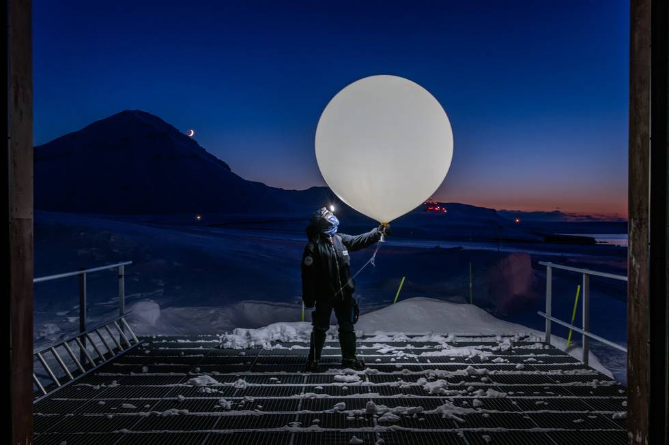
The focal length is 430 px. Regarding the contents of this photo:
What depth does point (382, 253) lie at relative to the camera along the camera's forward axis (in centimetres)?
2981

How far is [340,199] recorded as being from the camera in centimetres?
522

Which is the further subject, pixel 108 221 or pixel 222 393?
pixel 108 221

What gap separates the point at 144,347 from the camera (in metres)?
6.64

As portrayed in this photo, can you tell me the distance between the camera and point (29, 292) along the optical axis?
2387 mm

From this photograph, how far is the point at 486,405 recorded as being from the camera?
14.2ft

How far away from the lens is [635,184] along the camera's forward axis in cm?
228

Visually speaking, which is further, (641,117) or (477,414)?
(477,414)

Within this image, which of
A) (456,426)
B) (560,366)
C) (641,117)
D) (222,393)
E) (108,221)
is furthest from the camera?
(108,221)

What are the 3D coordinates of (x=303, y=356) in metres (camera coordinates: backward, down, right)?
(-6.07, 1.90, -0.44)

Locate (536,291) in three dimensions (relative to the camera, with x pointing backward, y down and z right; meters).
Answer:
(-20.38, 3.27, 9.59)

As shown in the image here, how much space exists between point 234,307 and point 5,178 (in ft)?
34.5

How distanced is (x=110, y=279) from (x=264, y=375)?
1663 centimetres

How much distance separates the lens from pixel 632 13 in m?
2.27

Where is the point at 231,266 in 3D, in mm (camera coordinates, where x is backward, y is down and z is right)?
(-22500, 2322, -5377)

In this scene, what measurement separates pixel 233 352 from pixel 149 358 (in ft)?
3.81

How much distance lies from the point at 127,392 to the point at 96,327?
1.49m

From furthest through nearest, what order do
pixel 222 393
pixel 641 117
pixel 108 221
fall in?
pixel 108 221 → pixel 222 393 → pixel 641 117

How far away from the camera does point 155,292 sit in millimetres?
17438

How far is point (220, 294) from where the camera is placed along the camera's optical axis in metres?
16.9

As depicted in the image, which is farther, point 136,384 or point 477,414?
point 136,384

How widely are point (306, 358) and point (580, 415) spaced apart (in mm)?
3330

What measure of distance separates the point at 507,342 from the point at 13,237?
639 centimetres
